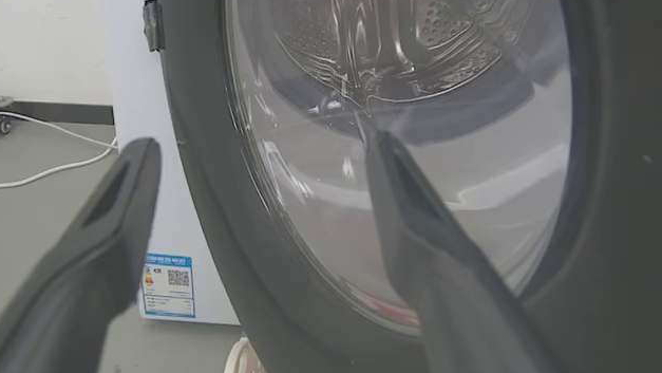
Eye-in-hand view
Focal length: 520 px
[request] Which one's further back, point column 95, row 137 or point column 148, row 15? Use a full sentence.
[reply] Of point column 95, row 137 and point column 148, row 15, the one farther from the camera is point column 95, row 137.
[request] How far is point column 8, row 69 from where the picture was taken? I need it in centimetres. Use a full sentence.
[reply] From the look of it, point column 8, row 69 is 110.6 centimeters from the camera.
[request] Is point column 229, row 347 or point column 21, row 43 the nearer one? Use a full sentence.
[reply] Checking point column 229, row 347 against point column 21, row 43, the one with less depth is point column 229, row 347.
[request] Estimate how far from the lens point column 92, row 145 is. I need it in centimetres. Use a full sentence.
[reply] The distance from the camera to point column 92, row 145 is 111.4 centimeters.
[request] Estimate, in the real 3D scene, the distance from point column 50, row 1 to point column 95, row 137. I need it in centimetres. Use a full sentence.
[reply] The distance of point column 50, row 1 from point column 95, row 137 is about 31.7 centimeters.
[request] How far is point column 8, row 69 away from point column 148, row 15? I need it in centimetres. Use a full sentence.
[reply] In the real scene, point column 8, row 69 and point column 148, row 15 are separated by 88.7 centimeters, point to point.
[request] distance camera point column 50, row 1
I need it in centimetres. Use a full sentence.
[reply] The depth at point column 50, row 1 is 102.1 centimeters.
